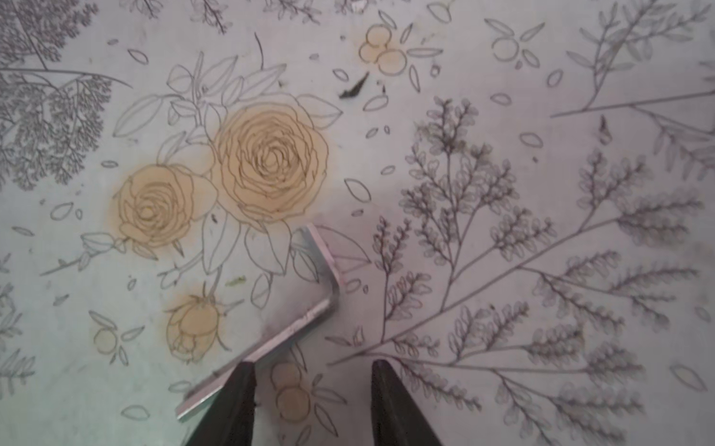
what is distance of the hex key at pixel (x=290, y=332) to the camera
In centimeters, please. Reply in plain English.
10.2 cm, roughly.
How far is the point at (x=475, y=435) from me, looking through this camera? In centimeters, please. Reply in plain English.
I'd say 10.6 cm.
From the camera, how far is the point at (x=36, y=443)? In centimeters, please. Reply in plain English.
Its depth is about 9.5 cm.
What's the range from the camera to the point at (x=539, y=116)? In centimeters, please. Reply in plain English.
The depth is 11.0 cm.
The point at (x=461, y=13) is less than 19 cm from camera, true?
yes
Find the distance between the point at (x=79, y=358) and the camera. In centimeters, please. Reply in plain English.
About 9.7 cm.
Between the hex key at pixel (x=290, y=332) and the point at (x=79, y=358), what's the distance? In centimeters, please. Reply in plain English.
Estimated: 7.1 cm.
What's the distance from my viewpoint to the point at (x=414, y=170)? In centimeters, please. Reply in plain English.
Its depth is about 10.7 cm.
